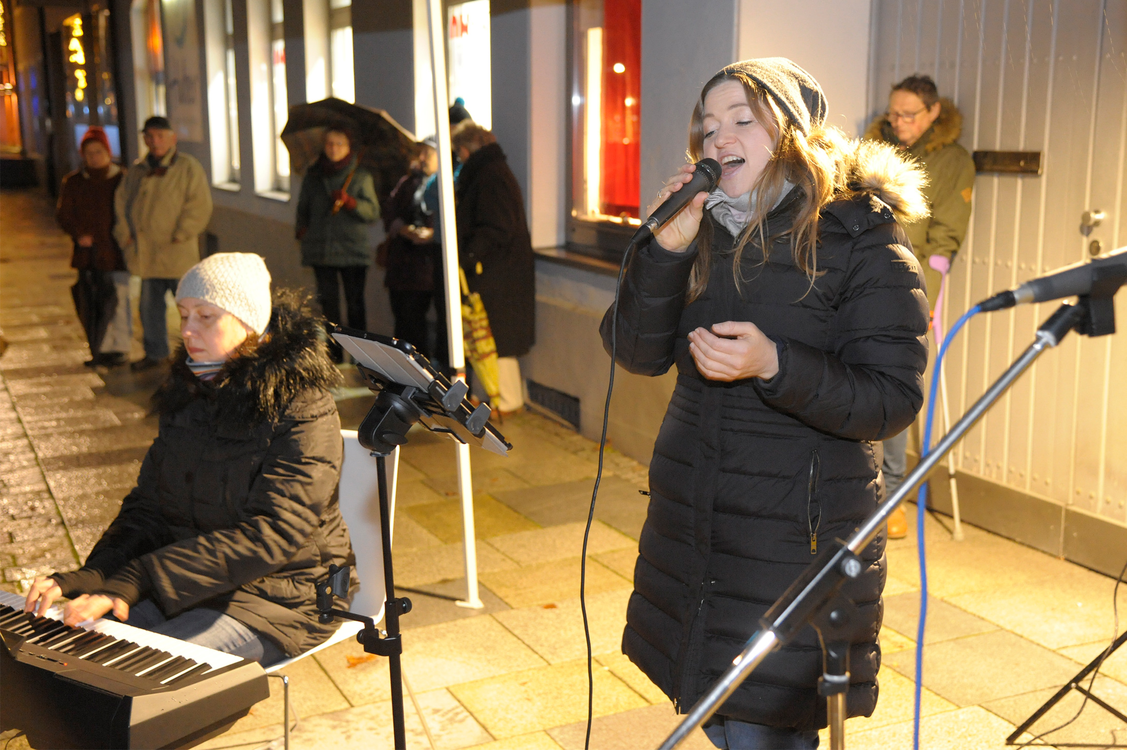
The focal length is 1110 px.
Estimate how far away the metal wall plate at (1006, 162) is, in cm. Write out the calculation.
Edges: (973, 161), (1040, 163)
Real size ~ 30.2 cm
Size in pixels = sqrt((1040 - 973)**2 + (163 - 161)**2) = 67 px
Distance = focal length * real size / size in pixels = 1110 * 30.2 / 67 = 500.3 cm
